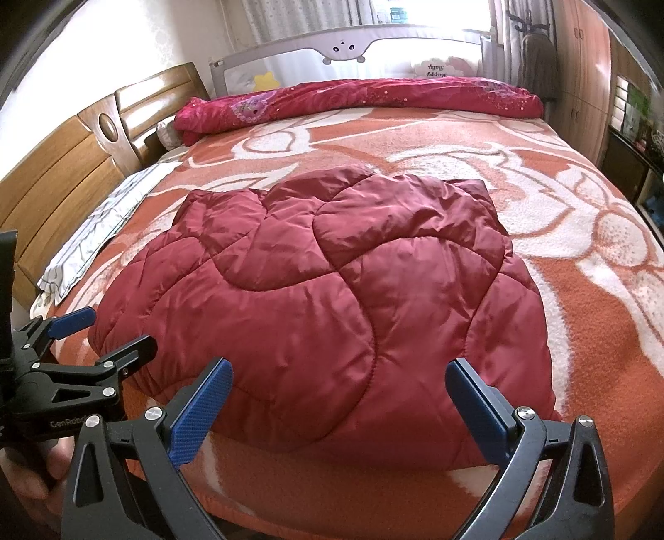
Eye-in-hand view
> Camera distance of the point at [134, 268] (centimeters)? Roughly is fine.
26 cm.
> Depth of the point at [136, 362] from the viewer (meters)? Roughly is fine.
0.12 m.
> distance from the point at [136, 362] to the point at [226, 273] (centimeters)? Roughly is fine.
11 cm.
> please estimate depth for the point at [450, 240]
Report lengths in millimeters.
204 mm.
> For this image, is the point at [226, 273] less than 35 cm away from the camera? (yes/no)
Yes.
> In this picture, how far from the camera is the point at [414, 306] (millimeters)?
164 mm.
